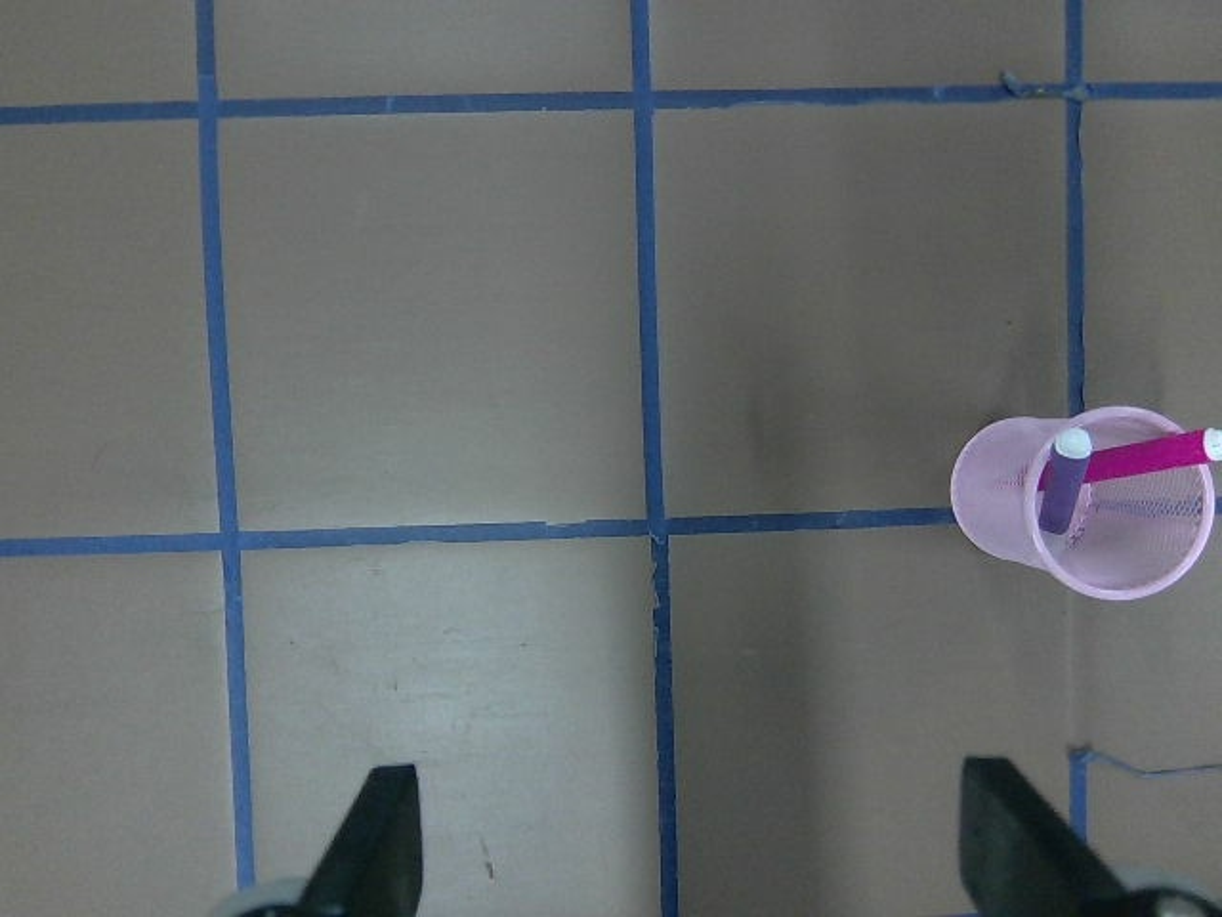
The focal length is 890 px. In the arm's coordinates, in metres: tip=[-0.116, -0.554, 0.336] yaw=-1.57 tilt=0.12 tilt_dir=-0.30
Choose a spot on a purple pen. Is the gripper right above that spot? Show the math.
Purple pen: pixel (1072, 447)
Going straight down, the gripper lands at: (623, 562)
Error right in the image ~ 0.199 m
Error up in the image ~ 0.059 m
Image right, in the arm's axes = (cos(yaw), sin(yaw)) = (cos(-1.57), sin(-1.57)) = (0.001, -1.000)
Image up, in the arm's axes = (-sin(yaw), cos(yaw)) = (1.000, 0.001)
Move = error right * image right + error up * image up = 0.199 * (0.001, -1.000) + 0.059 * (1.000, 0.001) = (0.059, -0.199) m
Target = tip + move = (-0.116, -0.554) + (0.059, -0.199) = (-0.057, -0.753) m
Length of the move = sqrt(0.059**2 + (-0.199)**2) = 0.208 m
Lined up (within 0.02 m)? 0.208 >= 0.02, so no
